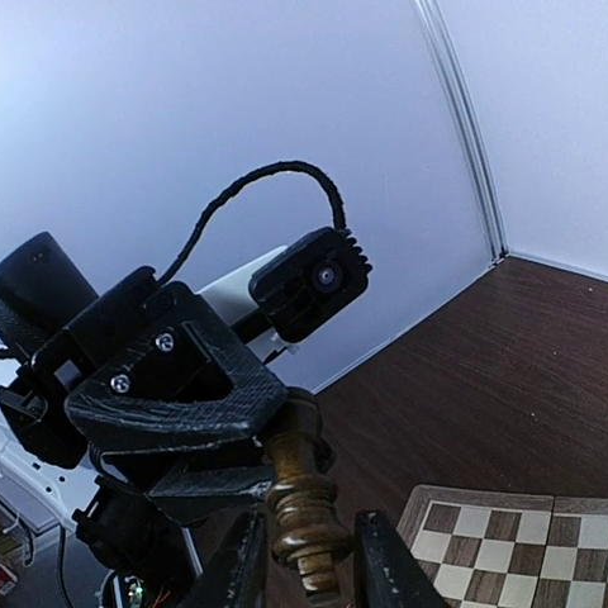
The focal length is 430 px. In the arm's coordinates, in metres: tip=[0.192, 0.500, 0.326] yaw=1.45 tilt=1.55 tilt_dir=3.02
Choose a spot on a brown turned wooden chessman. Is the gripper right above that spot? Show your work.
Brown turned wooden chessman: pixel (313, 544)
Going straight down, the gripper lands at: (310, 530)
Offset right in the picture ~ 0.007 m
Offset up in the picture ~ -0.014 m
Picture right, in the arm's axes = (cos(yaw), sin(yaw)) = (cos(1.45), sin(1.45)) = (0.121, 0.993)
Picture up, in the arm's axes = (-sin(yaw), cos(yaw)) = (-0.993, 0.121)
Move = offset right * picture right + offset up * picture up = 0.007 * (0.121, 0.993) + (-0.014) * (-0.993, 0.121) = (0.015, 0.005) m
New position = tip + move = (0.192, 0.500) + (0.015, 0.005) = (0.207, 0.505) m
Length of the move = sqrt(0.015**2 + 0.005**2) = 0.016 m
Lined up (within 0.02 m)? 0.016 < 0.02, so yes
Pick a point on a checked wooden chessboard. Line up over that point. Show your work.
Checked wooden chessboard: pixel (490, 547)
Going straight down, the gripper lands at: (310, 530)
Offset right in the picture ~ 0.055 m
Offset up in the picture ~ 0.129 m (measured parallel to the ground, though from here the point appears below the landing spot)
Picture right, in the arm's axes = (cos(yaw), sin(yaw)) = (cos(1.45), sin(1.45)) = (0.121, 0.993)
Picture up, in the arm's axes = (-sin(yaw), cos(yaw)) = (-0.993, 0.121)
Move = offset right * picture right + offset up * picture up = 0.055 * (0.121, 0.993) + 0.129 * (-0.993, 0.121) = (-0.121, 0.070) m
New position = tip + move = (0.192, 0.500) + (-0.121, 0.070) = (0.071, 0.570) m
Length of the move = sqrt((-0.121)**2 + 0.070**2) = 0.140 m
Lined up already (within 0.02 m)? 0.140 >= 0.02, so no
